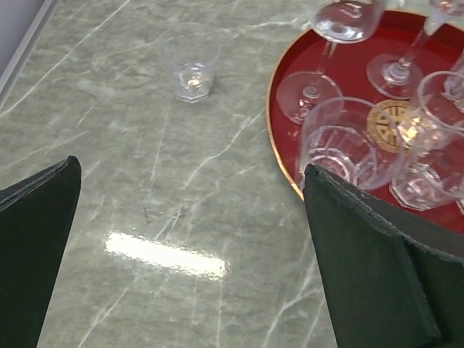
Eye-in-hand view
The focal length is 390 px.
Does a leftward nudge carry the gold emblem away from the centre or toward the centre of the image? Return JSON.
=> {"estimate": "toward the centre"}
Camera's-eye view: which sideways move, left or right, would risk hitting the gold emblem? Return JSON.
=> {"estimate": "right"}
